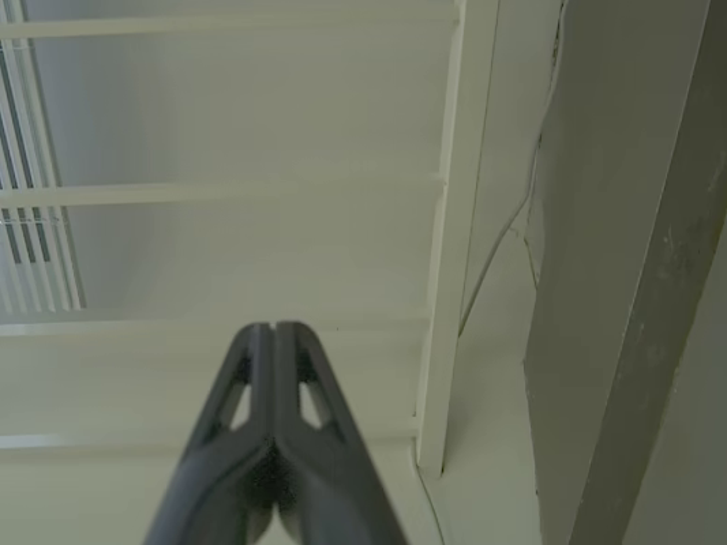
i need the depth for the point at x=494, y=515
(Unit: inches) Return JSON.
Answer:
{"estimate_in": 41.7}
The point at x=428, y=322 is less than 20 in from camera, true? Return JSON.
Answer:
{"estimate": false}
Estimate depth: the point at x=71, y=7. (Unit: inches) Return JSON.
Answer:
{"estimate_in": 33.0}
